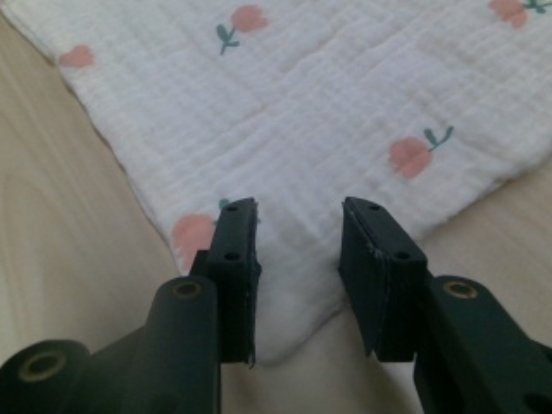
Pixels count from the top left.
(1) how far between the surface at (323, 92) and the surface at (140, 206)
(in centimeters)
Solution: 7.8 cm
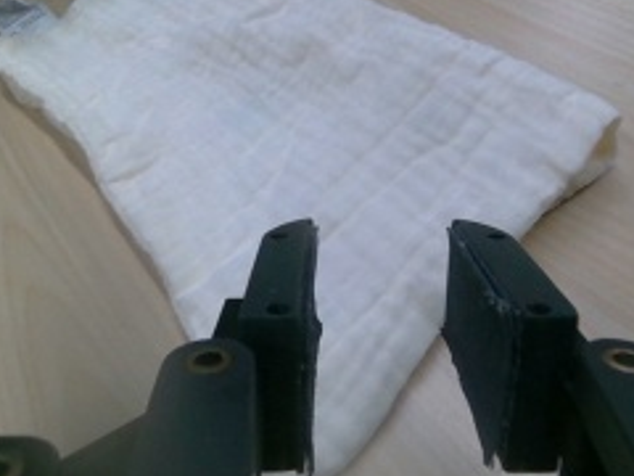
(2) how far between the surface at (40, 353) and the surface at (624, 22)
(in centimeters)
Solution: 24.7 cm
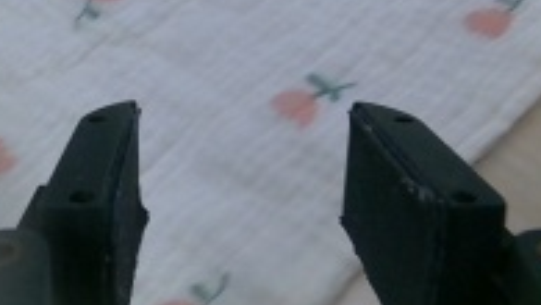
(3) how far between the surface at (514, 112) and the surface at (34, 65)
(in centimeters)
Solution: 17.5 cm
